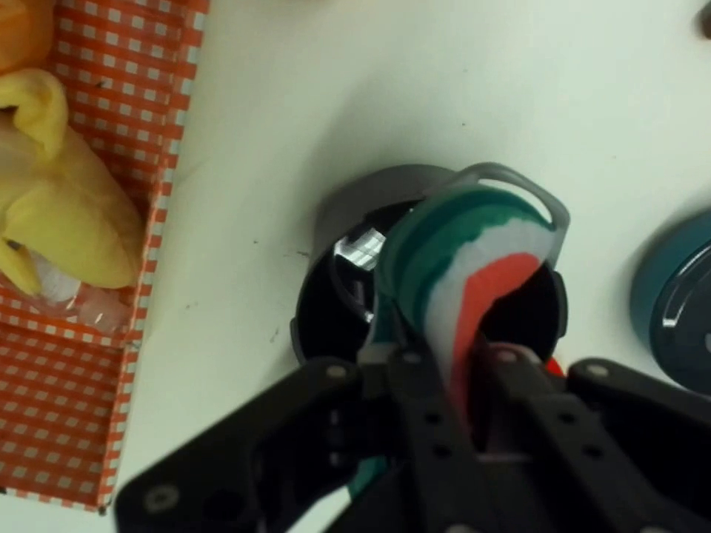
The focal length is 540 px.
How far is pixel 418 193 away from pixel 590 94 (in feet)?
0.423

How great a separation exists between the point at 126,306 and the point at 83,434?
0.069 meters

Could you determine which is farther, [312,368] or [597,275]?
[597,275]

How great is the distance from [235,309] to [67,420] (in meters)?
0.106

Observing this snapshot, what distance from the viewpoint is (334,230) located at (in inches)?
9.26

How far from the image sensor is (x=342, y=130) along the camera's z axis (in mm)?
283

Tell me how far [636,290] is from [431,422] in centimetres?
26.3

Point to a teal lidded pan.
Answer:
(649, 295)

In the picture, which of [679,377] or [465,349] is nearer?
[465,349]

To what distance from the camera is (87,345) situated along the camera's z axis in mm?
313

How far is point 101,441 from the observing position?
0.272 m

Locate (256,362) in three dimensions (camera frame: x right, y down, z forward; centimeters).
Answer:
(-6.2, 6.0, 33.6)

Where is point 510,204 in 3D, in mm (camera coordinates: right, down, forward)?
(45, -18, 161)

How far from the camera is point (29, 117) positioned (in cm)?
21.4

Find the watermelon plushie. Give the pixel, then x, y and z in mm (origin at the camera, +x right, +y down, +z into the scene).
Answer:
[468,274], at (31, 2, 155)

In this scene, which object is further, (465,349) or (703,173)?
(703,173)

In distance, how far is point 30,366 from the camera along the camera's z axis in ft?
0.952

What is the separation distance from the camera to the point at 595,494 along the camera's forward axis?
79 millimetres

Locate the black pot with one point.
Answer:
[357, 197]

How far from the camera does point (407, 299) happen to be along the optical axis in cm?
15.9
